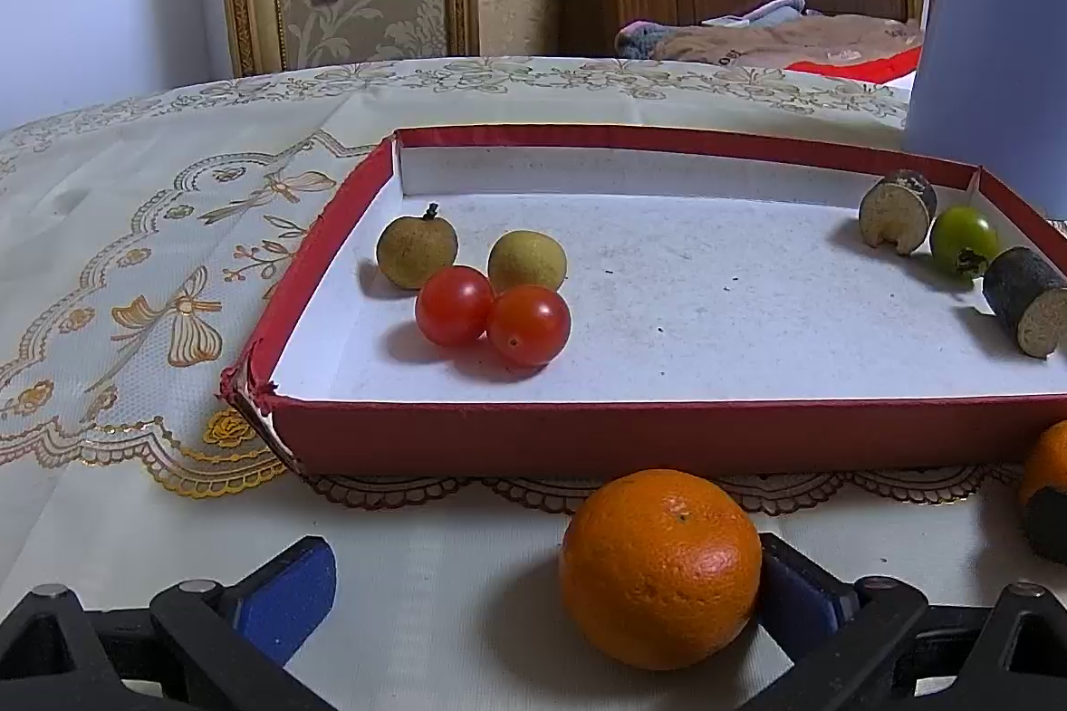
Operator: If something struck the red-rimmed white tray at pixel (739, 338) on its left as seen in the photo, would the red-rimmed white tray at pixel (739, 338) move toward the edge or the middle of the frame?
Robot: the edge
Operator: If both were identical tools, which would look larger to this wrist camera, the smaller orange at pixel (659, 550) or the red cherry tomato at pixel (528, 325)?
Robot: the smaller orange
